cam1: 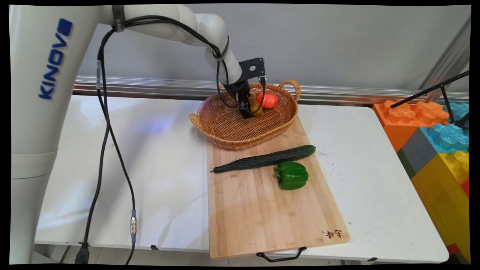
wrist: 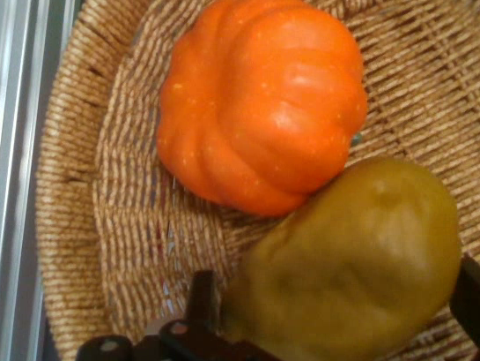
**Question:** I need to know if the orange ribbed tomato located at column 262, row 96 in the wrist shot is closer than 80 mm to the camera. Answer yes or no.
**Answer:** no

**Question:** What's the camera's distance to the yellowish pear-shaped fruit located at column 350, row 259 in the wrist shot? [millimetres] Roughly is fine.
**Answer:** about 170 mm

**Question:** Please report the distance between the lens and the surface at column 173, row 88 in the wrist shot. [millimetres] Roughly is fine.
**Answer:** about 203 mm

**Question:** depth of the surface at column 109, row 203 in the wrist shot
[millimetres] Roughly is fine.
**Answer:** about 206 mm

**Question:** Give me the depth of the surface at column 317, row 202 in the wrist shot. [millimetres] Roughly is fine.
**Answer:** about 187 mm

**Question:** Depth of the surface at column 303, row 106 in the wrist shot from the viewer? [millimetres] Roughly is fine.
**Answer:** about 176 mm

